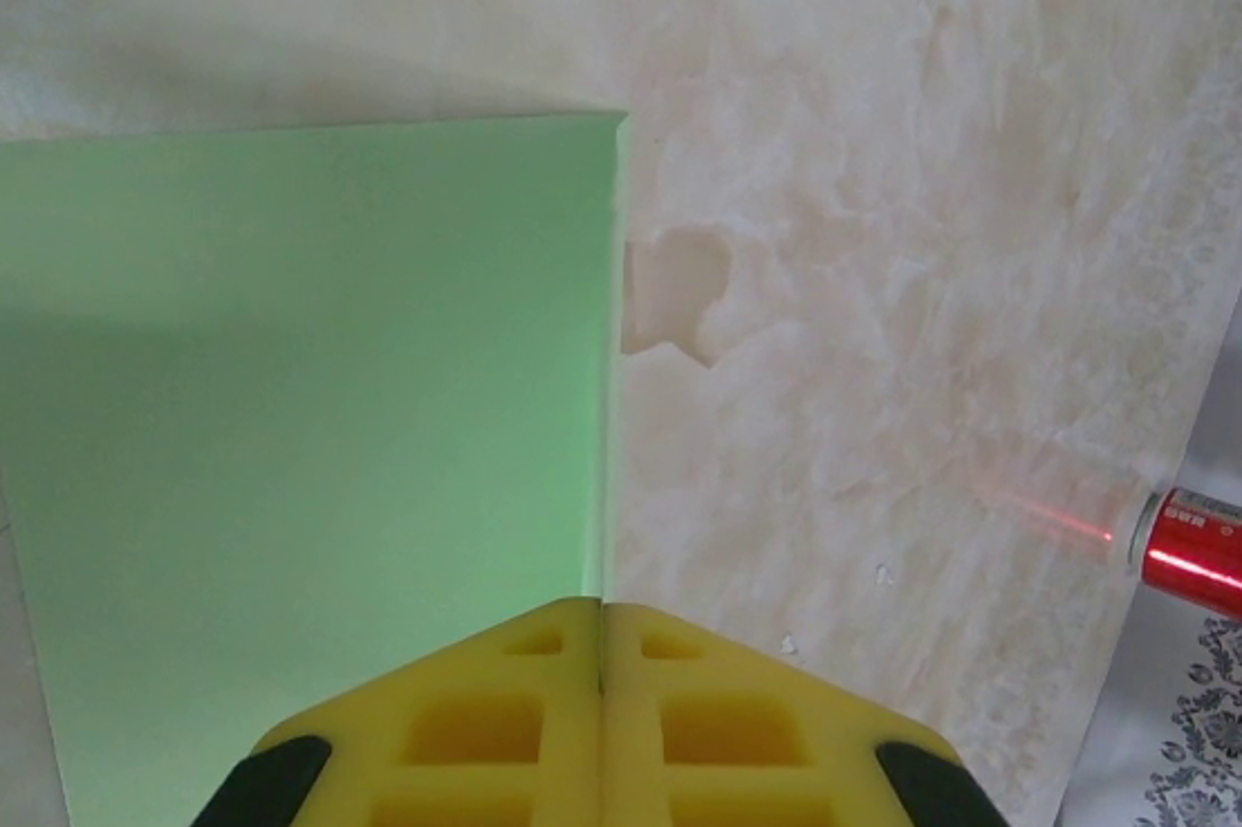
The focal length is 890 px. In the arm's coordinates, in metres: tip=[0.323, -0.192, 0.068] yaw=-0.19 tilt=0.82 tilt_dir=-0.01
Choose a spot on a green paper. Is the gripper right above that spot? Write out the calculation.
Green paper: pixel (299, 368)
Where the gripper would land: (344, 482)
Gap right in the image ≈ -0.006 m
Gap up in the image ≈ 0.019 m
Image right, in the arm's axes = (cos(yaw), sin(yaw)) = (cos(-0.19), sin(-0.19)) = (0.982, -0.189)
Image up, in the arm's axes = (-sin(yaw), cos(yaw)) = (0.189, 0.982)
Move = gap right · image right + gap up · image up = -0.006 · (0.982, -0.189) + 0.019 · (0.189, 0.982) = (-0.002, 0.020) m
New position = tip + move = (0.323, -0.192) + (-0.002, 0.020) = (0.321, -0.172) m
Distance to move = √((-0.002)² + 0.020²) = 0.02010 m
Lined up (within 0.02 m)? 0.02010 ≥ 0.02, so no
